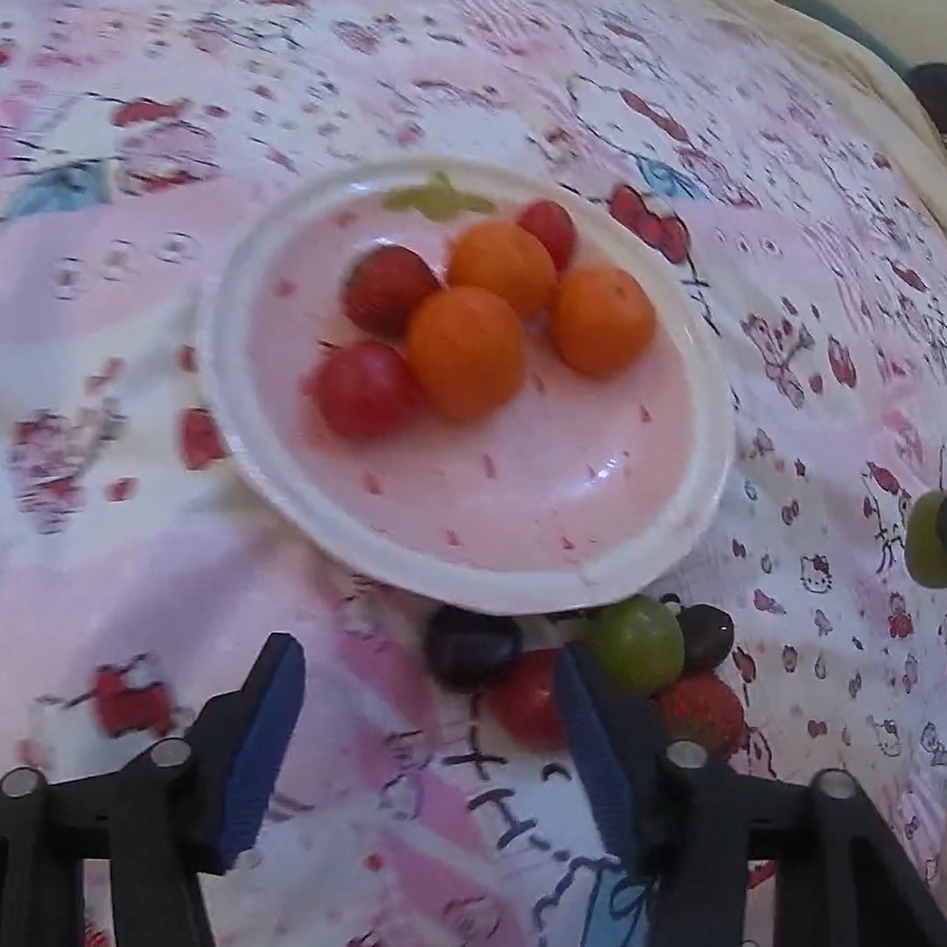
Can you confirm whether the dark grape is wider than 1 cm? True or false?
true
Getting the dark grape to the green fruit at (640, 646) means moving it which way on screen, right or left?
right
What should the robot do to move the green fruit at (640, 646) to where the red tomato at (525, 694) is? Give the distances along the camera's left/right, up/down and forward/back. Give it in centimeters. No need to be exact.
4 cm to the left, 1 cm down, 1 cm back
